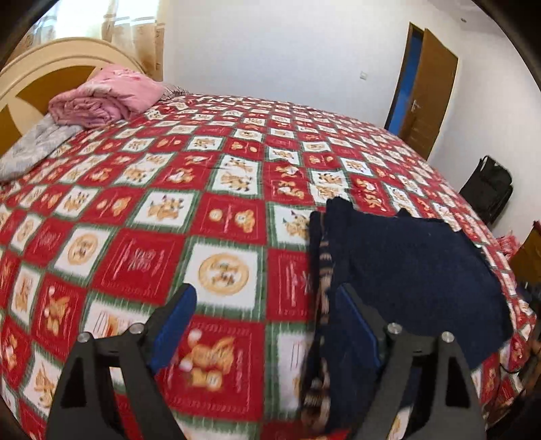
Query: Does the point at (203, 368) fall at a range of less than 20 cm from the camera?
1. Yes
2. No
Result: 1
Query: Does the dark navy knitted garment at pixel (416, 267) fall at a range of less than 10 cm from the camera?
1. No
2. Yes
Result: 1
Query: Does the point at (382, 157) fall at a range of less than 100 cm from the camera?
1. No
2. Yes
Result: 2
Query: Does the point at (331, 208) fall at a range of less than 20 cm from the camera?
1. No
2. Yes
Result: 1
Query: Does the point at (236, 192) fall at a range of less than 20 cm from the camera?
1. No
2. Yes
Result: 1
